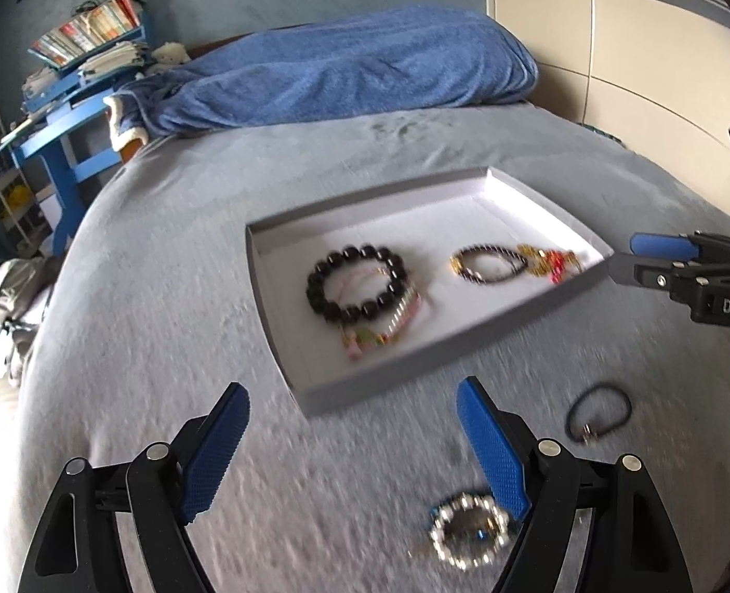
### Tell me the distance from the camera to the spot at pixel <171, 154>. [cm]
~61.5 cm

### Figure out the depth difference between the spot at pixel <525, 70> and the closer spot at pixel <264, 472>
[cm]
~61.2 cm

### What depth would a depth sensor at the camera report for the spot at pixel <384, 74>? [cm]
~78.9 cm

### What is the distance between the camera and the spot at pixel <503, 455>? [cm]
~7.3 cm

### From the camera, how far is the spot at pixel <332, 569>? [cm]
~11.5 cm

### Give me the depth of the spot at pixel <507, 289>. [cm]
~24.7 cm

